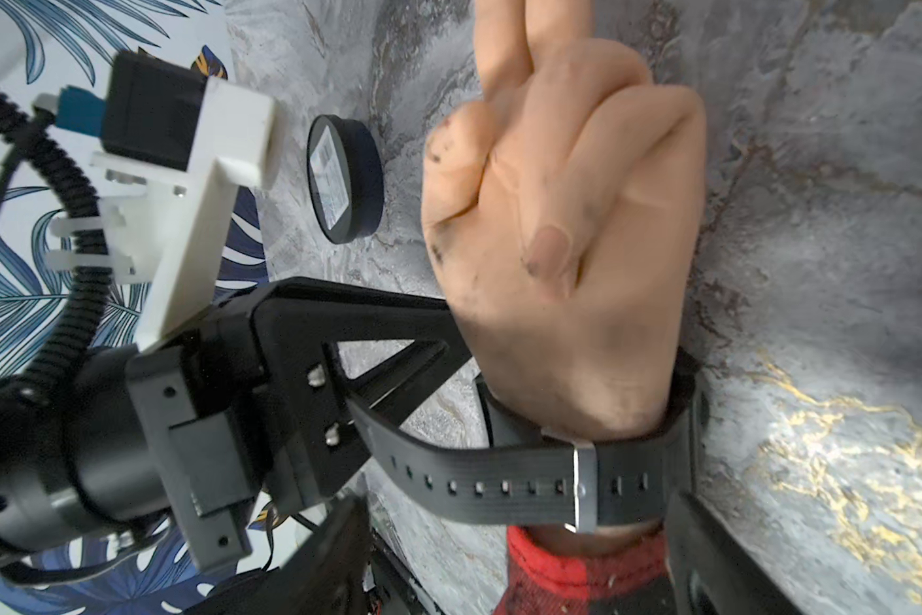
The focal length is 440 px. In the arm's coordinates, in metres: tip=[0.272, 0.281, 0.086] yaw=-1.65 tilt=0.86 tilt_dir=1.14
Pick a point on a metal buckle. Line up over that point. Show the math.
Metal buckle: pixel (581, 449)
Where the gripper would land: (577, 483)
Error right in the picture: about -0.001 m
Error up in the picture: about 0.007 m
Picture right, in the arm's axes = (cos(yaw), sin(yaw)) = (cos(-1.65), sin(-1.65)) = (-0.079, -0.997)
Picture up, in the arm's axes = (-sin(yaw), cos(yaw)) = (0.997, -0.079)
Move = error right * picture right + error up * picture up = -0.001 * (-0.079, -0.997) + 0.007 * (0.997, -0.079) = (0.007, 0.000) m
Goal = tip + move = (0.272, 0.281) + (0.007, 0.000) = (0.279, 0.281) m
Length of the move = sqrt(0.007^2 + 0.000^2) = 0.007 m
Lined up to begin with (within 0.02 m)? 0.007 < 0.02, so yes
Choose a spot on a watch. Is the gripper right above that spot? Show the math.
Watch: pixel (542, 479)
Where the gripper would land: (577, 483)
Error right in the picture: about -0.007 m
Error up in the picture: about -0.001 m
Picture right, in the arm's axes = (cos(yaw), sin(yaw)) = (cos(-1.65), sin(-1.65)) = (-0.079, -0.997)
Picture up, in the arm's axes = (-sin(yaw), cos(yaw)) = (0.997, -0.079)
Move = error right * picture right + error up * picture up = -0.007 * (-0.079, -0.997) + (-0.001) * (0.997, -0.079) = (0.000, 0.007) m
Goal = tip + move = (0.272, 0.281) + (0.000, 0.007) = (0.272, 0.288) m
Length of the move = sqrt(0.000^2 + 0.007^2) = 0.007 m
Lined up (within 0.02 m)? 0.007 < 0.02, so yes
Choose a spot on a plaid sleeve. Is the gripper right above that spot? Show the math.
Plaid sleeve: pixel (586, 612)
Where the gripper would land: (577, 483)
Error right in the picture: about -0.007 m (measured in the arm's xy plane; from this camera angle, the point appears right of the landing spot)
Error up in the picture: about -0.052 m
Picture right, in the arm's axes = (cos(yaw), sin(yaw)) = (cos(-1.65), sin(-1.65)) = (-0.079, -0.997)
Picture up, in the arm's axes = (-sin(yaw), cos(yaw)) = (0.997, -0.079)
Move = error right * picture right + error up * picture up = -0.007 * (-0.079, -0.997) + (-0.052) * (0.997, -0.079) = (-0.051, 0.011) m
Goal = tip + move = (0.272, 0.281) + (-0.051, 0.011) = (0.221, 0.292) m
Length of the move = sqrt((-0.051)^2 + 0.011^2) = 0.052 m
Lined up (within 0.02 m)? 0.052 >= 0.02, so no
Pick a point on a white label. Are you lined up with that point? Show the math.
White label: pixel (324, 165)
Where the gripper would land: (577, 483)
Error right in the picture: about -0.254 m
Error up in the picture: about 0.074 m
Picture right, in the arm's axes = (cos(yaw), sin(yaw)) = (cos(-1.65), sin(-1.65)) = (-0.079, -0.997)
Picture up, in the arm's axes = (-sin(yaw), cos(yaw)) = (0.997, -0.079)
Move = error right * picture right + error up * picture up = -0.254 * (-0.079, -0.997) + 0.074 * (0.997, -0.079) = (0.094, 0.247) m
Goal = tip + move = (0.272, 0.281) + (0.094, 0.247) = (0.366, 0.528) m
Length of the move = sqrt(0.094^2 + 0.247^2) = 0.264 m
Lined up (within 0.02 m)? 0.264 >= 0.02, so no
